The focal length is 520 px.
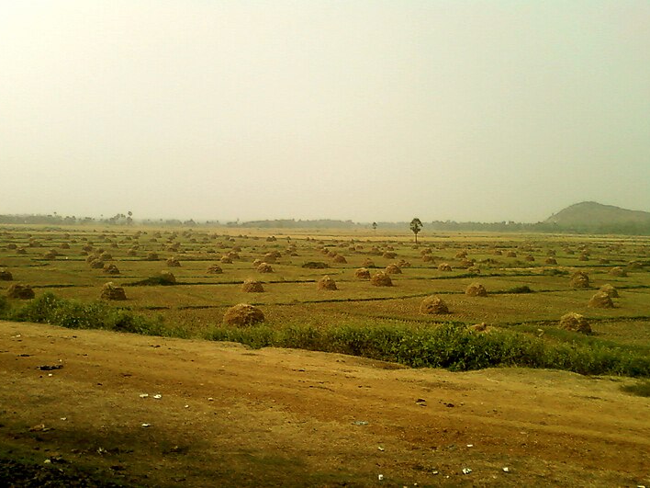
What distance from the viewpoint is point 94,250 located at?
55168mm

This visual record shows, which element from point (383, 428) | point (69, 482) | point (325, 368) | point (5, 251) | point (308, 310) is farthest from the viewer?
point (5, 251)

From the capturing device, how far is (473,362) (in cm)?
1265

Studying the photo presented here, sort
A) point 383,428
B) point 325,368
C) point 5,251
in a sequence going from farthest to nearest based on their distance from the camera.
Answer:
point 5,251, point 325,368, point 383,428

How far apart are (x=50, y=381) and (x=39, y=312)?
8.47 meters

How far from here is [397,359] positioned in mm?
13061

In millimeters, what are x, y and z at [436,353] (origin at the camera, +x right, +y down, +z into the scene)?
(2752, 2703, 12831)

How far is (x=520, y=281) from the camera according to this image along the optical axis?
3814cm

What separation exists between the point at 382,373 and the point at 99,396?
5.80 metres

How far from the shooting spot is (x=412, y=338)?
13411 mm

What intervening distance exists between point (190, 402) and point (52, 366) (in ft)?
10.7

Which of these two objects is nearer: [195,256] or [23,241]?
[195,256]

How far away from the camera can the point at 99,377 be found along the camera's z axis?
9.08 metres

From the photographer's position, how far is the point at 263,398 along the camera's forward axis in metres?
8.60

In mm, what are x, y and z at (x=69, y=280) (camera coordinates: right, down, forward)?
(-15550, 2242, 30899)

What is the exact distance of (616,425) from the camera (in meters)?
8.13

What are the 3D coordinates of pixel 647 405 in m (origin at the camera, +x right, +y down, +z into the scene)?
(5.79, 2.91, 9.45)

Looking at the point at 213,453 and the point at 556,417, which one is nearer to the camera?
the point at 213,453

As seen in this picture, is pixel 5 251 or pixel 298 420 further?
pixel 5 251

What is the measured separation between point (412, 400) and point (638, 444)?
330 centimetres

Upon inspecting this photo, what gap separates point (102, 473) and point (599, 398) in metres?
8.68

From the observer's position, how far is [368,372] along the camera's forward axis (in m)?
11.2

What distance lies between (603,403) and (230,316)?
477 inches
